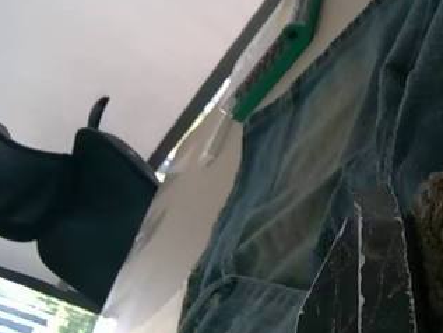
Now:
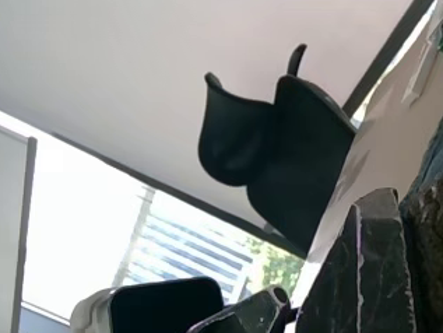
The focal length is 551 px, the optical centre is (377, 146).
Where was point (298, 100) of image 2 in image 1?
[98, 152]
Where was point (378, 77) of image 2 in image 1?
[182, 134]
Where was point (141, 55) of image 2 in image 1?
out of view
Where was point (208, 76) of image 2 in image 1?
out of view
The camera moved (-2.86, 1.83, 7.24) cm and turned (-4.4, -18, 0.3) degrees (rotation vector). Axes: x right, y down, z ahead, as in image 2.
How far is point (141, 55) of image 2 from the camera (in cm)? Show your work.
In image 1: out of view, so can't triangulate
Estimated depth: about 139.5 cm
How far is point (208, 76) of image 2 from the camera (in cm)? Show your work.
In image 1: out of view, so can't triangulate
Estimated depth: about 106.0 cm
